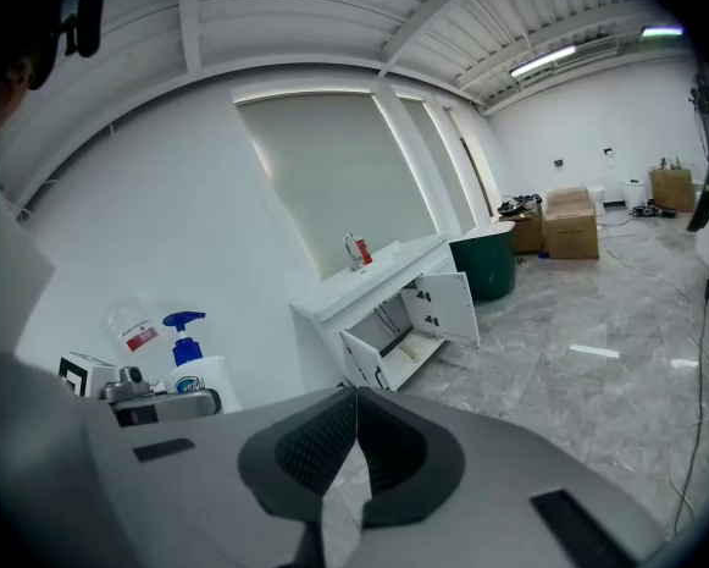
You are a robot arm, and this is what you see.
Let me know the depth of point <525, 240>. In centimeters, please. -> ~182.2 cm
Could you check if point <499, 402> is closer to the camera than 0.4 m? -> no
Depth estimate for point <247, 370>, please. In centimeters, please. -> ~100.4 cm
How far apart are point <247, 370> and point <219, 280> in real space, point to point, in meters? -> ~0.579 m
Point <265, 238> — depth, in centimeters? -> ~108.9 cm
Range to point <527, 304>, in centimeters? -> ~120.3 cm
